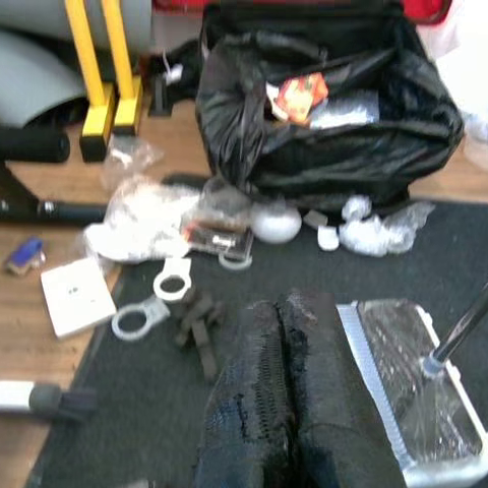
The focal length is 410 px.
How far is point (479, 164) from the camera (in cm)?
102.5
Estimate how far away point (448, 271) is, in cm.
75.6
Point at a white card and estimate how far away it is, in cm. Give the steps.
Location: (76, 295)
Endpoints: (47, 306), (106, 286)
Size in the image = √((106 − 47)² + (306 − 286)²) = 62 px
Physical size ≈ 9.6 cm
Distance from the camera = focal length × physical size / size in the image = 410 × 9.6 / 62 = 63.5 cm
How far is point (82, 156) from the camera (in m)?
0.963
